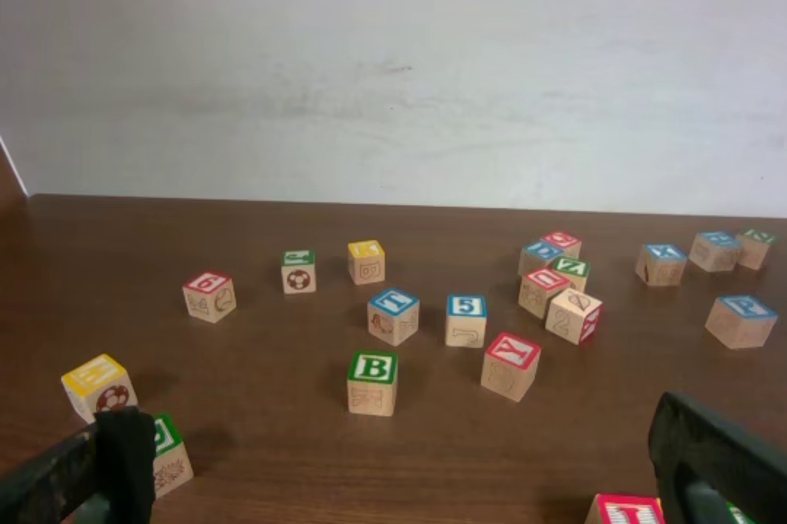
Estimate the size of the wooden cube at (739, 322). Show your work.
True size ≈ 4.3 cm
Endpoints: (727, 345), (752, 299)
Size in the image = sqrt((752 - 727)^2 + (345 - 299)^2) = 52 px
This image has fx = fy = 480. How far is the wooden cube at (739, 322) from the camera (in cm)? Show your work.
Depth = focal length * true size / size in the image = 480 * 4.3 / 52 = 39.7 cm
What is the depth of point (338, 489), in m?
0.270
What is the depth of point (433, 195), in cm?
61.8
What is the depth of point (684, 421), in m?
0.079
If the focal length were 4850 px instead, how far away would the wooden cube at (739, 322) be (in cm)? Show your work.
Depth = focal length * true size / size in the image = 4850 * 4.3 / 52 = 401.1 cm
